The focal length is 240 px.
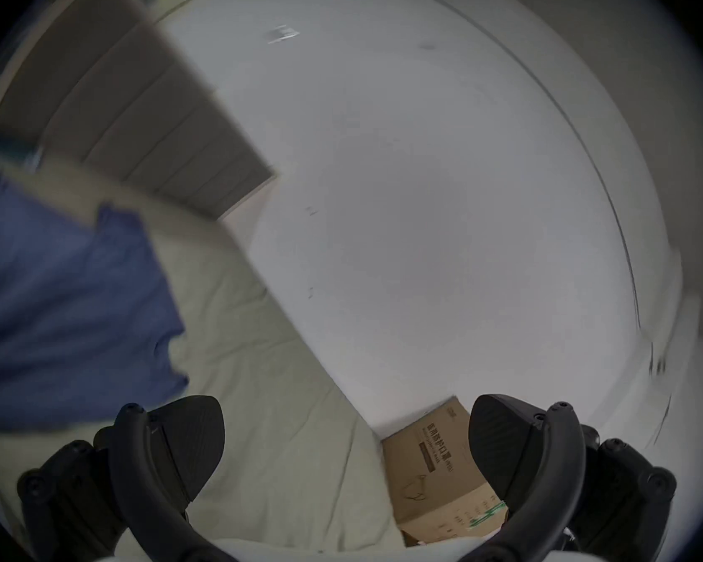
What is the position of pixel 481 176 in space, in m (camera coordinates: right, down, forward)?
(0.742, -0.604, 1.152)

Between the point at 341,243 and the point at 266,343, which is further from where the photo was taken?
the point at 341,243

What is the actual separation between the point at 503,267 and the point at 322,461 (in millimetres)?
1263

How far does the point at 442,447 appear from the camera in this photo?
2.897 ft

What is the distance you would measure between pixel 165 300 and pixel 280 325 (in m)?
0.602

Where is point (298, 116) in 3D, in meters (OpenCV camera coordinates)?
(-0.292, -0.928, 1.109)

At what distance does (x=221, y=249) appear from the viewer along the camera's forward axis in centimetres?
88.2

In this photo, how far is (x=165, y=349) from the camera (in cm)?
33.5

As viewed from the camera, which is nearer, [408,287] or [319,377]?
[319,377]

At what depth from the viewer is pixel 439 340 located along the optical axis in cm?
116.7

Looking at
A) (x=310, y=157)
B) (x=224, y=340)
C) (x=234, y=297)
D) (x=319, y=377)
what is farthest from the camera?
(x=310, y=157)

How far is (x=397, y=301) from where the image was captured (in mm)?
1157

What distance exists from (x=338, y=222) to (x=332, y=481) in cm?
105.5

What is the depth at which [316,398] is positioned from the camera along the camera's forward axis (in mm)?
820

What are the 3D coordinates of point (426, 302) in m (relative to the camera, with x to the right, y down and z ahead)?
(0.379, 0.107, 1.161)

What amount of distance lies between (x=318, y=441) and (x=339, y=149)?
50.81 inches

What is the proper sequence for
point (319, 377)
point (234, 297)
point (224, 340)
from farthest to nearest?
point (319, 377) → point (234, 297) → point (224, 340)

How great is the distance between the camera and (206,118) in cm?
48.8

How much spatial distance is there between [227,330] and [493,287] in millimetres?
1263

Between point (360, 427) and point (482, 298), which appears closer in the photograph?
point (360, 427)

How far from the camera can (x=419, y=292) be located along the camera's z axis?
115.9cm

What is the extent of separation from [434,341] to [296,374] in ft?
2.383

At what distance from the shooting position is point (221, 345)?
1.694 ft
